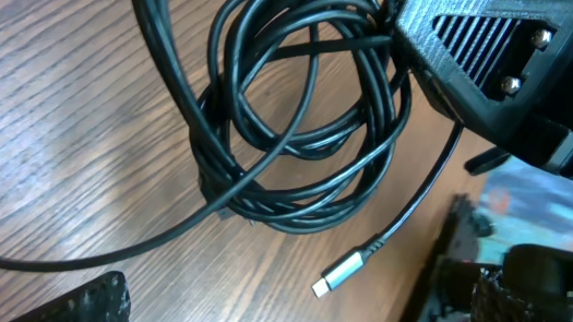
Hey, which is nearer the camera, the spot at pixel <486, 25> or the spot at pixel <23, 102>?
the spot at pixel <486, 25>

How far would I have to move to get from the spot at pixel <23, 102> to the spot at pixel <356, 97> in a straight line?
roughly 330 millimeters

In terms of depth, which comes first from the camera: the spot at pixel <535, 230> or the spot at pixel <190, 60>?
the spot at pixel <190, 60>

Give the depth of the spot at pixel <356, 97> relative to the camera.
roughly 441 millimeters

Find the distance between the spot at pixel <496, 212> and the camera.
roughly 1047 millimeters

